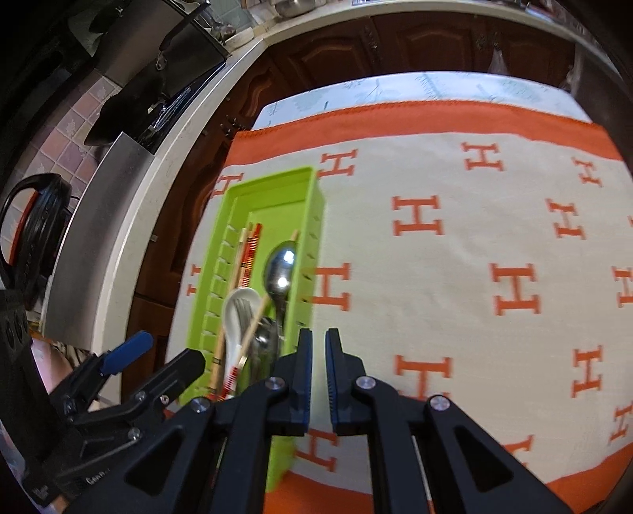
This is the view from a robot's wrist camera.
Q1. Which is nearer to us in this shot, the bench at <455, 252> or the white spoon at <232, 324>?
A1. the bench

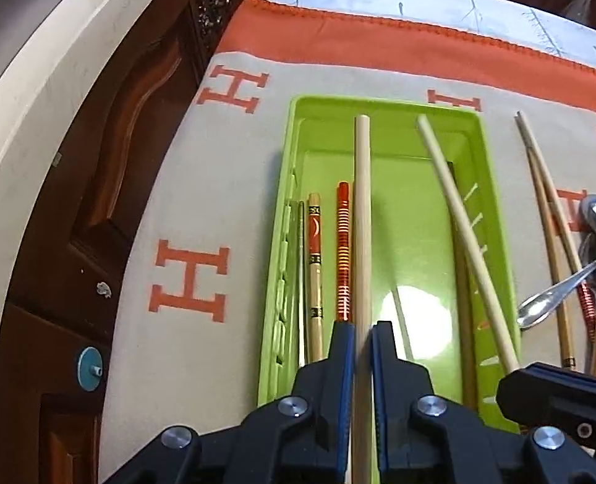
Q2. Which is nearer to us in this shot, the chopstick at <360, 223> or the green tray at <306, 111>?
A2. the chopstick

